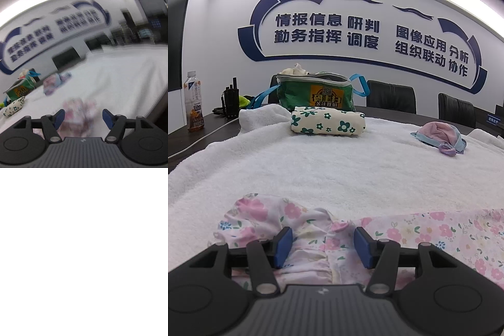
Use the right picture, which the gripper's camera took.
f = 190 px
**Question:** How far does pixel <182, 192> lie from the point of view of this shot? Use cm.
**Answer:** Looks like 18.9 cm.

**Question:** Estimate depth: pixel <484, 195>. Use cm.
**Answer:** 25.8 cm, roughly.

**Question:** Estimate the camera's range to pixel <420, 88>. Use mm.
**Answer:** 2489 mm.

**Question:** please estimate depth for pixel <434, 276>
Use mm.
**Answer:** About 59 mm.

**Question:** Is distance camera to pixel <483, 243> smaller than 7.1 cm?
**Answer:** No.

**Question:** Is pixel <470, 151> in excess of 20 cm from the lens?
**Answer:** Yes.

